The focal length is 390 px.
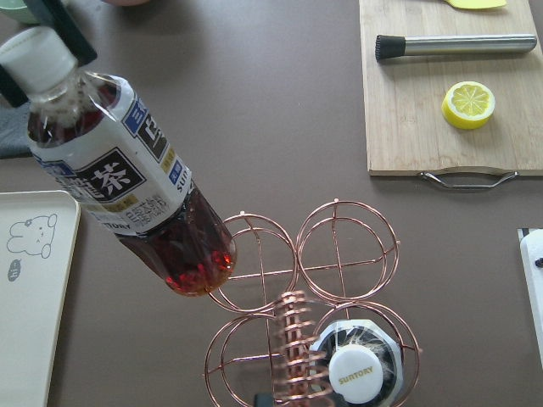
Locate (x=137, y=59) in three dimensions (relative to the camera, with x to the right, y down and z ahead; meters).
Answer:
(-0.207, -0.226, 0.610)

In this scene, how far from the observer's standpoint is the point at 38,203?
20.87 inches

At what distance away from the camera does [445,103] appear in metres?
0.501

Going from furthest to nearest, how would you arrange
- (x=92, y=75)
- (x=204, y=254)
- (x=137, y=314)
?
1. (x=137, y=314)
2. (x=204, y=254)
3. (x=92, y=75)

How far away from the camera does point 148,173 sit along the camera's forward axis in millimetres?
252

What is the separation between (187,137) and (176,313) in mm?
237

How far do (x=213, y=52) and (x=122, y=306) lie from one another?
38.9cm

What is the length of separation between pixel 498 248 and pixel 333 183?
0.672 ft

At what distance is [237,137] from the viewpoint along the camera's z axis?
541mm

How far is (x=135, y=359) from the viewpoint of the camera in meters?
0.446

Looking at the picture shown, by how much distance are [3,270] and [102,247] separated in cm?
12.9

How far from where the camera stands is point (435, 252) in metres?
0.459

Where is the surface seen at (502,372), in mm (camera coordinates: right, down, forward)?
(239, 173, 407)

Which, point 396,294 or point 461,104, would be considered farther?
point 461,104

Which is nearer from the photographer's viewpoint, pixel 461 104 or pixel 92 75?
pixel 92 75

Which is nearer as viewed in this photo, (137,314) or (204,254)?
(204,254)

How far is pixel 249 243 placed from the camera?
0.483m

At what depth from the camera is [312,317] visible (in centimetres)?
44.5

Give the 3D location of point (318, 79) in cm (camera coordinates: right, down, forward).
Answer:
(6.7, -18.1, 56.5)

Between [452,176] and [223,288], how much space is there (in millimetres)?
313

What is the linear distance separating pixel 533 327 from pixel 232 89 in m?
0.476

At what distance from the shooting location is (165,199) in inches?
10.57

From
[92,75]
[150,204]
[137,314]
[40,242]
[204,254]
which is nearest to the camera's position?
[92,75]
